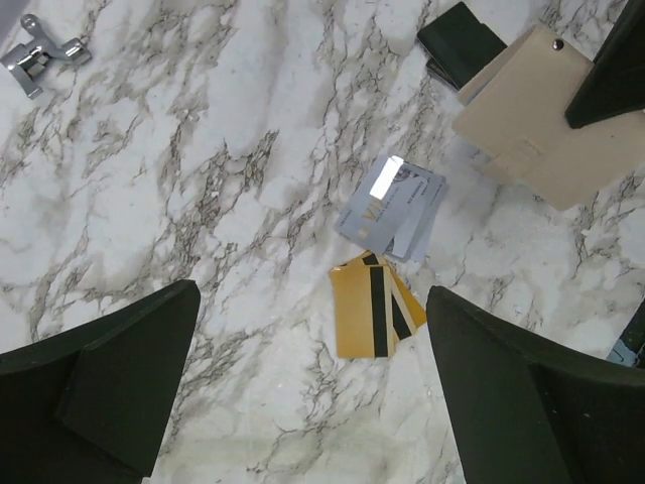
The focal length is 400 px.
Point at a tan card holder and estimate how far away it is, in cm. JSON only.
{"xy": [516, 101], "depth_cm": 24.7}
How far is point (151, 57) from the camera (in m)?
0.423
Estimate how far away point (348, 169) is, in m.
0.391
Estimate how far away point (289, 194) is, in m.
0.397
